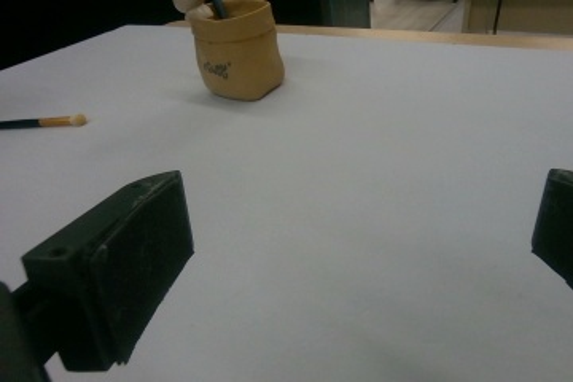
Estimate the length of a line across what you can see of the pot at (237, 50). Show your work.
Physical size ≈ 7.8 cm
Opposite edges: (196, 59), (276, 43)
Size in pixels = √((276 - 196)² + (59 - 43)²) = 82 px
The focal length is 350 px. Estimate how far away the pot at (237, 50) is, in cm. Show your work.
Depth = focal length × physical size / size in pixels = 350 × 7.8 / 82 = 33.3 cm
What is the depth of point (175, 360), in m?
0.153
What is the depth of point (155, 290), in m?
0.074
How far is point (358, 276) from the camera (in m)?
0.173
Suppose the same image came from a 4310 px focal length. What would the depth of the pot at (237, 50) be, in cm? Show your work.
Depth = focal length × physical size / size in pixels = 4310 × 7.8 / 82 = 410.0 cm
